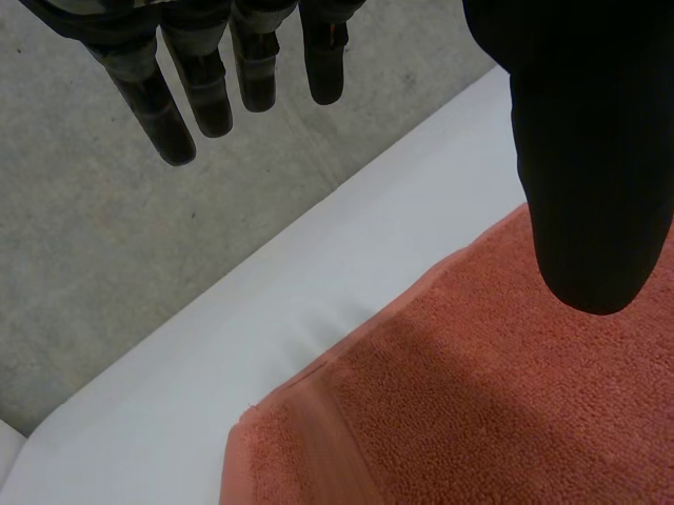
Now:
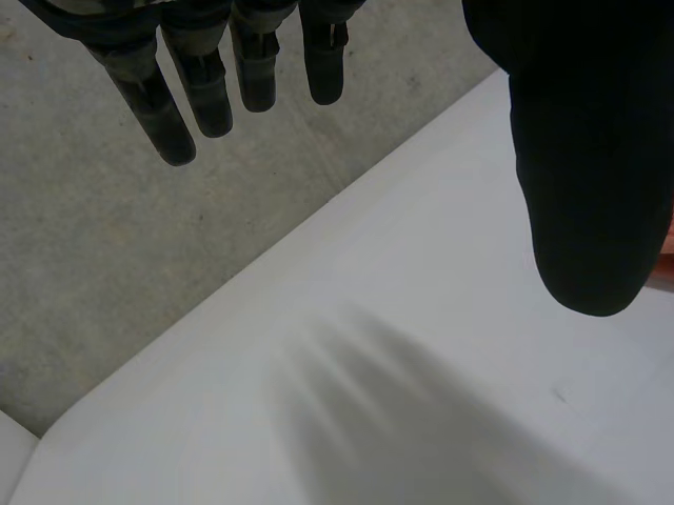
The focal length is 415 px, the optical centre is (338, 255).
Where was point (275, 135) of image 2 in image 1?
[269, 132]
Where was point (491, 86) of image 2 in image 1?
[486, 85]
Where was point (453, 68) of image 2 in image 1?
[449, 67]
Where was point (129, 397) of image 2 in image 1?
[118, 396]
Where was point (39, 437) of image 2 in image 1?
[26, 436]
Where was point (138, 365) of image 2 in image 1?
[129, 364]
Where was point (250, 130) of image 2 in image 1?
[244, 128]
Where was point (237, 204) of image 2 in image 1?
[230, 202]
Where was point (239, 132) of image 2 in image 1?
[233, 128]
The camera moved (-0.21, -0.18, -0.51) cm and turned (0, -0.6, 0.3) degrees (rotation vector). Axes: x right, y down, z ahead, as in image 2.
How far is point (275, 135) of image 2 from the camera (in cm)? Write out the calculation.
In image 1: (269, 132)
Lens distortion: small
With the camera's turn undone = (269, 132) rotated by (0, 0.6, -0.3) degrees = (273, 133)
Shift in x = 273 - 275 = -2 px, too small to triangulate
Depth by eye ≈ 63.3 cm
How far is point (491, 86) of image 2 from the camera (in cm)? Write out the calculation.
In image 1: (486, 85)
Lens distortion: small
With the camera's turn undone = (486, 85) rotated by (0, 0.6, -0.3) degrees = (490, 84)
Shift in y = 84 - 86 = -2 px, too small to triangulate
Depth by eye ≈ 69.6 cm
